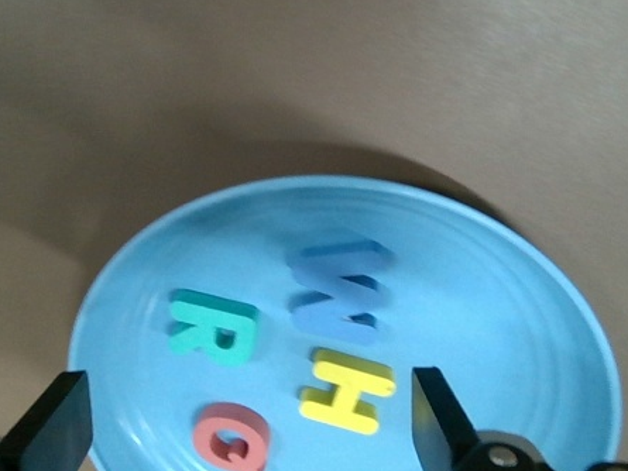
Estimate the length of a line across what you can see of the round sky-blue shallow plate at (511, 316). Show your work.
True size ~ 18.5 cm
Edge pixels: (71, 344), (608, 344)
Size in the image = 608 - 71 = 537 px
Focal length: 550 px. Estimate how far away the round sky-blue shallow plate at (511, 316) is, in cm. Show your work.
Depth = focal length * true size / size in the image = 550 * 18.5 / 537 = 18.9 cm
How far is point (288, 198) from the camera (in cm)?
18.3
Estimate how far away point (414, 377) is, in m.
0.142
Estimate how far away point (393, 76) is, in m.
0.177
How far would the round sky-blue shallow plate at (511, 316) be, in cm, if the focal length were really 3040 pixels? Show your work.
Depth = focal length * true size / size in the image = 3040 * 18.5 / 537 = 104.7 cm
